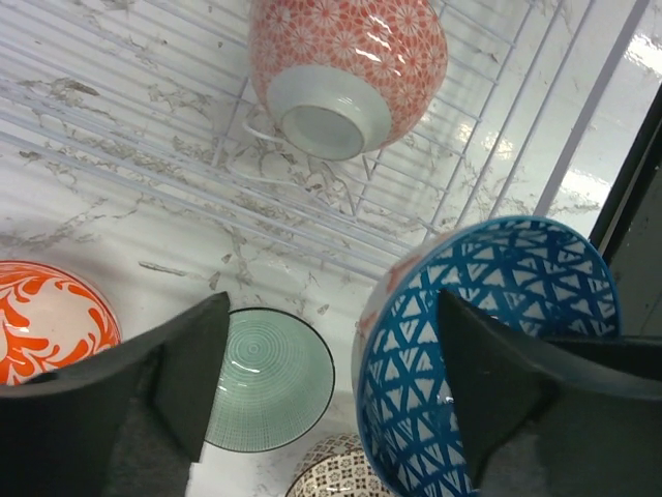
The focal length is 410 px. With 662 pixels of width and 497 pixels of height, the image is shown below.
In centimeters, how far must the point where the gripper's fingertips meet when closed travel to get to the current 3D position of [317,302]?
19.4

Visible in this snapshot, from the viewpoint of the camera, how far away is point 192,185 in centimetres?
30.2

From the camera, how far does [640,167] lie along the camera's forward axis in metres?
0.371

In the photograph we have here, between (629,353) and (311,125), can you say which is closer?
(629,353)

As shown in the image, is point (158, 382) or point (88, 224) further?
point (88, 224)

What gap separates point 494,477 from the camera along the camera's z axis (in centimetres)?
9.3

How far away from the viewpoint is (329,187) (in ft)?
1.056

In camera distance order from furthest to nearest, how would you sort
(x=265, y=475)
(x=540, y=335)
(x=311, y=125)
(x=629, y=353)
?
1. (x=265, y=475)
2. (x=311, y=125)
3. (x=540, y=335)
4. (x=629, y=353)

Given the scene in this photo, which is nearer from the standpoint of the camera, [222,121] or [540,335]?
[540,335]

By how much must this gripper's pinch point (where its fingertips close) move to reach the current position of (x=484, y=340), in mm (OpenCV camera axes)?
(38, 3, -51)

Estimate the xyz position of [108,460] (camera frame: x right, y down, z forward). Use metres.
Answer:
(-0.040, 0.037, 0.070)

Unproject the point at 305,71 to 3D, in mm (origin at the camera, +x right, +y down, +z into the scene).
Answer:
(-15, -85, 193)

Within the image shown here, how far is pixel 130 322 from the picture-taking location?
1.037 feet

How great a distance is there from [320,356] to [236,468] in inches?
6.10

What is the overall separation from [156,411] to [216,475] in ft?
1.076

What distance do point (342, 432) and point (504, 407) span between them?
1.045ft

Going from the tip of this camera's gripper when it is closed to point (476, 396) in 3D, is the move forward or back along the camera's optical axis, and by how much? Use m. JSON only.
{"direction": "back", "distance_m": 0.045}

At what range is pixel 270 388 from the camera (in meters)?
0.330

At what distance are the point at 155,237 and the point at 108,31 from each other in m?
0.143

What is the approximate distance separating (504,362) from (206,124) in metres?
0.272

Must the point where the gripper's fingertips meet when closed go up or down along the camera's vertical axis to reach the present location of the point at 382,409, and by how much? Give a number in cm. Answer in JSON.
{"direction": "down", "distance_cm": 5.2}

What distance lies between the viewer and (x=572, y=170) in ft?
1.177

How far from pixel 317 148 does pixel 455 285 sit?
0.355 feet

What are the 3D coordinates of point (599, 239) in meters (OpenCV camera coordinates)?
(0.249, -0.010, 0.381)

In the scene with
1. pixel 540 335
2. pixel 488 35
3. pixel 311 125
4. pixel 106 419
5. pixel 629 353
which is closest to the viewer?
pixel 106 419

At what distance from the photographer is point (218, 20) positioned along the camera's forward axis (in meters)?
0.281

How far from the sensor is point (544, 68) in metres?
0.333
